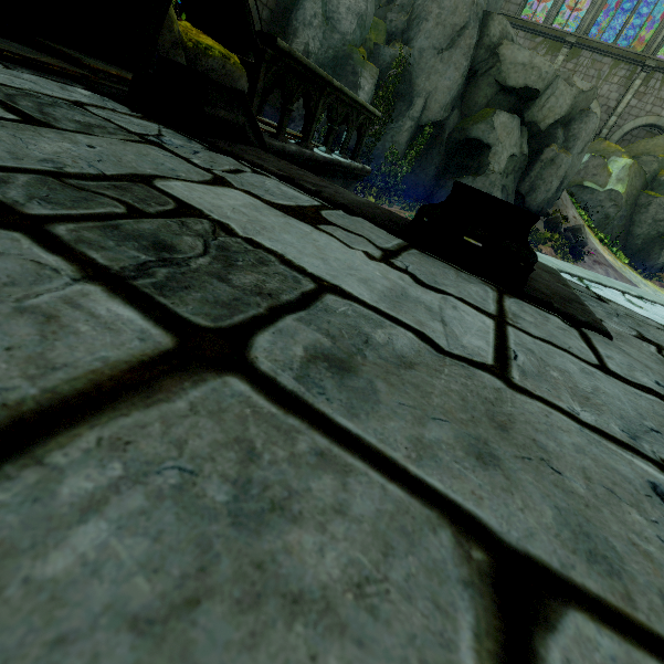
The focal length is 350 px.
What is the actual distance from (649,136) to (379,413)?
3372 cm

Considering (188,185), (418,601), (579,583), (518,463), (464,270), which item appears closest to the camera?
(418,601)

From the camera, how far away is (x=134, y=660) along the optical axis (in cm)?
27

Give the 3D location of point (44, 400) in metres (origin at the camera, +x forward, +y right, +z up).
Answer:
(0.42, -0.35, -0.08)

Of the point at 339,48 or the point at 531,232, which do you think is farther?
the point at 531,232

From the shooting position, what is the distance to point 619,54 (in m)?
22.9

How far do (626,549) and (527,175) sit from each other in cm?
2024

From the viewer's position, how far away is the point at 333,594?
1.17 ft

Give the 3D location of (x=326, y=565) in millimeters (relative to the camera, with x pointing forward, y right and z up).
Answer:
(377, -6, -249)

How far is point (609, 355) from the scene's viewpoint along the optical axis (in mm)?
1567

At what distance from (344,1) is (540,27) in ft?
62.5

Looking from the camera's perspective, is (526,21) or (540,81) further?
(526,21)

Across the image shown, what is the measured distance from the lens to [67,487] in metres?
0.35

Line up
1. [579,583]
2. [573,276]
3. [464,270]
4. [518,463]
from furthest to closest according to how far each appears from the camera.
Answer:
[573,276] > [464,270] > [518,463] > [579,583]

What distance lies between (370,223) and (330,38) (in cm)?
1531

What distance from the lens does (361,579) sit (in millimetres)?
379

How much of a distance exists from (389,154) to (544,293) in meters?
15.4

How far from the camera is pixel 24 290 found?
57 cm

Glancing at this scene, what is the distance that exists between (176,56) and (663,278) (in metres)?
27.8

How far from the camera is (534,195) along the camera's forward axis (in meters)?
17.2

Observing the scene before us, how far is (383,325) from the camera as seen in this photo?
96 cm

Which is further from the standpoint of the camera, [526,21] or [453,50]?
[526,21]

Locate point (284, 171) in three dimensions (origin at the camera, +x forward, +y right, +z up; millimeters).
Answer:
(2434, -329, 1105)
